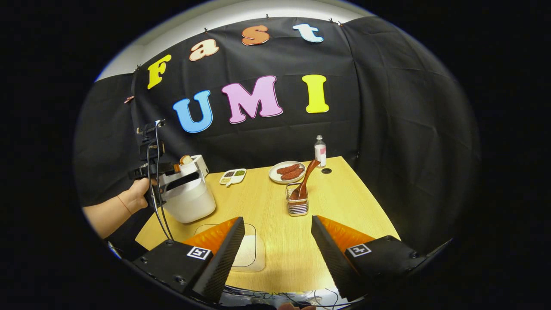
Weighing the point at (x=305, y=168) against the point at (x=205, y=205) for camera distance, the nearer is the point at (x=205, y=205).
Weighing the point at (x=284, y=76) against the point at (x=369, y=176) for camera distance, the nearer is the point at (x=284, y=76).
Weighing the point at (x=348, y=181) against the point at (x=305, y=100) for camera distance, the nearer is the point at (x=348, y=181).
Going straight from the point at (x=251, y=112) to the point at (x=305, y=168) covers 50.3 cm.
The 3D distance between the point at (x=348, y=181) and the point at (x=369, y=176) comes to 52.0 cm.
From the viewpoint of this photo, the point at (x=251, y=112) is 81.4 cm away.
